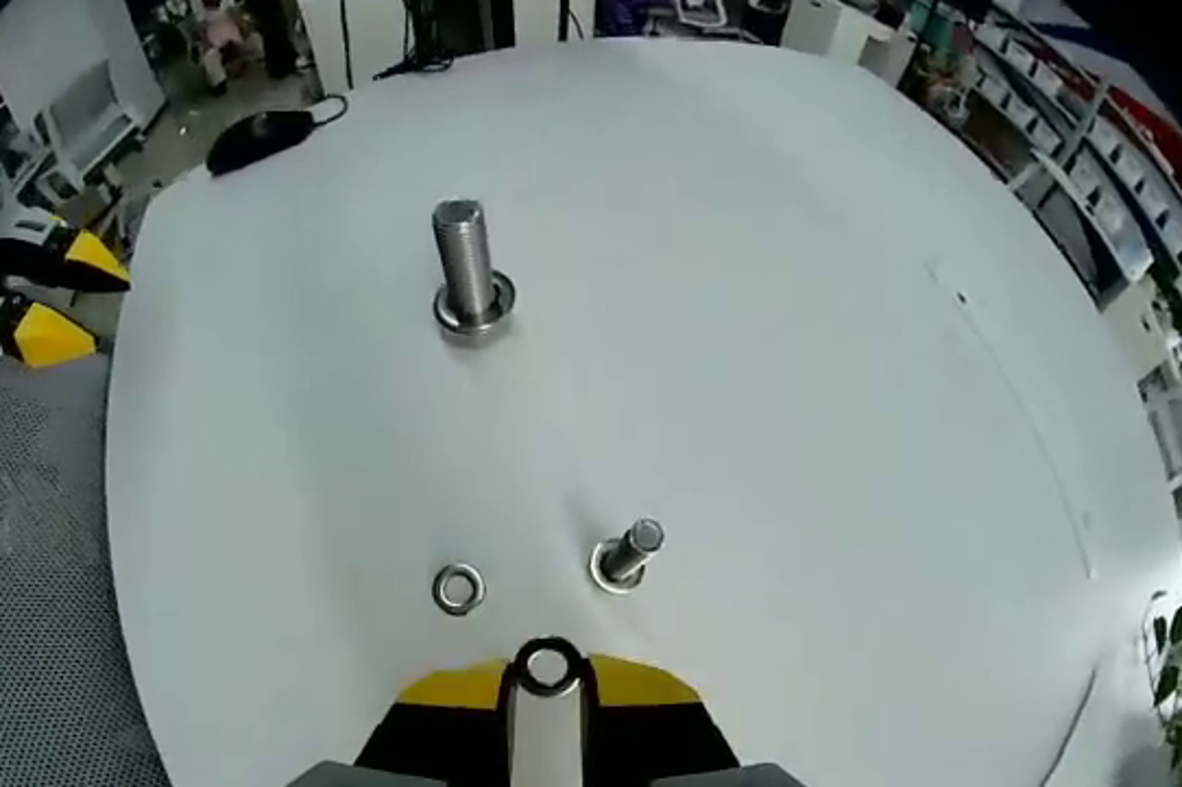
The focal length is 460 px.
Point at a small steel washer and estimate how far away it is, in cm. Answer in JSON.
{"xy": [454, 570], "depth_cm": 17.1}
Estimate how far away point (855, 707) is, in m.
0.142
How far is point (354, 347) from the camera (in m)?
0.211
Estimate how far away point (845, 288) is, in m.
0.223
